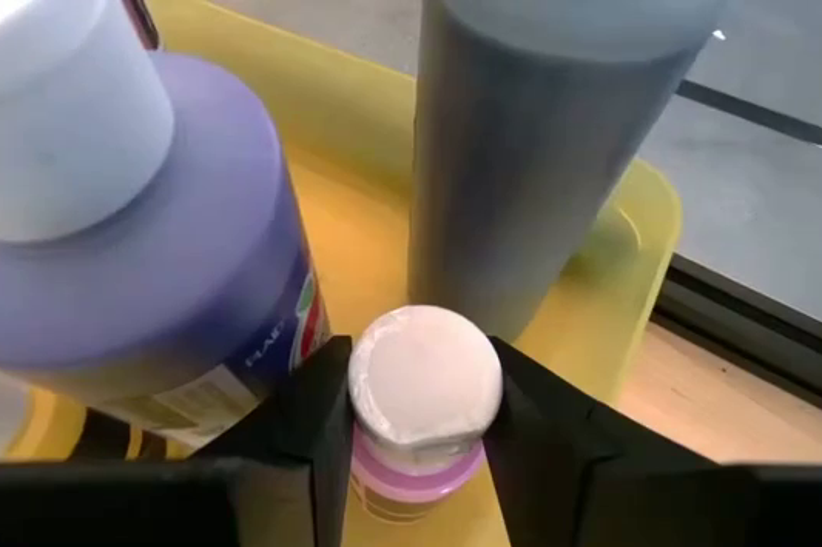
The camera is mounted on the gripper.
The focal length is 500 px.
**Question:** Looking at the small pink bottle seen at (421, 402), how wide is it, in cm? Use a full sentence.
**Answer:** The width across the small pink bottle seen at (421, 402) works out to 2.3 cm.

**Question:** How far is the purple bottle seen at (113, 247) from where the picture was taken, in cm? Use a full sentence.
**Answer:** The purple bottle seen at (113, 247) appears at a camera distance of 5.6 cm.

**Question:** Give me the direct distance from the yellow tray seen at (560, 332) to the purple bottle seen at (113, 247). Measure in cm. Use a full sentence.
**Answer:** The purple bottle seen at (113, 247) lies at a distance from the yellow tray seen at (560, 332) of about 16.9 cm.

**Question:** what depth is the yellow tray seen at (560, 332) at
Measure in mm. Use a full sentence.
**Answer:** The yellow tray seen at (560, 332) sits 190 mm from the camera.

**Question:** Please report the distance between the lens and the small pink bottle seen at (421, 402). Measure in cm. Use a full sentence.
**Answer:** The distance from the camera to the small pink bottle seen at (421, 402) is 8.3 cm.

